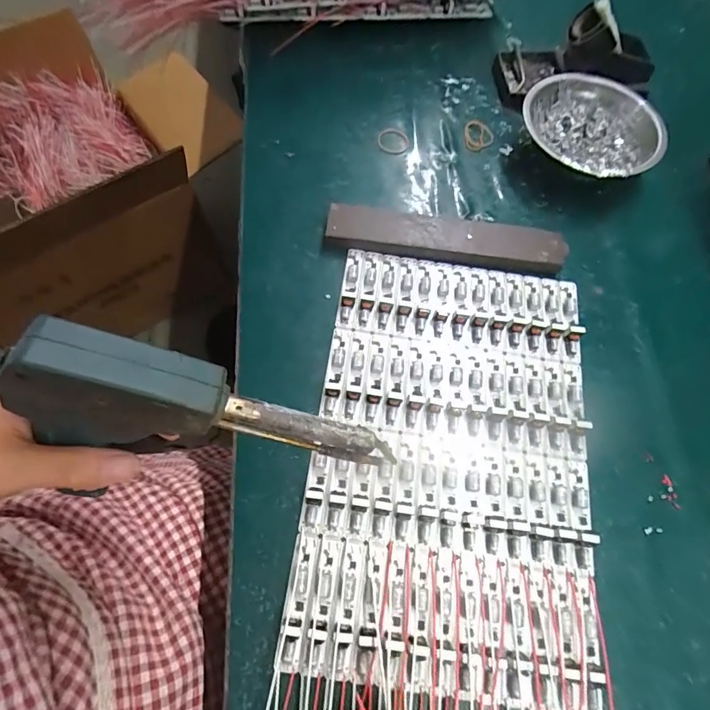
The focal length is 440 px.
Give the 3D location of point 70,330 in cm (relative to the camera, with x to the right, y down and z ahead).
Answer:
(-11.9, -1.0, 18.3)

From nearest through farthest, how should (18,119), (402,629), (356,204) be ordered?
1. (402,629)
2. (356,204)
3. (18,119)

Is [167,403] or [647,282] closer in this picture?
[167,403]

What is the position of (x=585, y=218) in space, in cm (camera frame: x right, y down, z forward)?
(20.8, -12.3, 39.6)

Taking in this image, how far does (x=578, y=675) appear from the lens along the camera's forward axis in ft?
0.821

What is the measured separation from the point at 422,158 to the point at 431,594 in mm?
366

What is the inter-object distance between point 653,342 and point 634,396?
0.173 feet

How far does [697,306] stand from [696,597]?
0.222 metres

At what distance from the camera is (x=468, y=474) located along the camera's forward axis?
303 millimetres

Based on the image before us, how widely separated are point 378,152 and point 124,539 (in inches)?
16.12

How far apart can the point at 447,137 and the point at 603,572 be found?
0.387m

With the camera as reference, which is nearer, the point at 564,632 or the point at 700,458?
the point at 564,632

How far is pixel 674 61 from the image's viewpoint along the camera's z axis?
494mm

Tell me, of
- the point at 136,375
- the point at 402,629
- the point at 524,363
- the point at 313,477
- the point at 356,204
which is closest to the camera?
the point at 136,375

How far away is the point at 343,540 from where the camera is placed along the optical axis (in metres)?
0.286

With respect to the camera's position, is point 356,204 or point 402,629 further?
point 356,204

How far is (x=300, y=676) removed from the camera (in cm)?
25.6

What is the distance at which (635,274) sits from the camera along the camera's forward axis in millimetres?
374

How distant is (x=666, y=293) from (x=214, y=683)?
46.4cm

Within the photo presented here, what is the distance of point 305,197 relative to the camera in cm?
39.8

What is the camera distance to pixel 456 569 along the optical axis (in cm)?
28.2

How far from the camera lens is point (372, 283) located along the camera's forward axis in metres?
0.359

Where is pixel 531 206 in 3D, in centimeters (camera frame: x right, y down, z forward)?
(16.3, -13.7, 40.4)
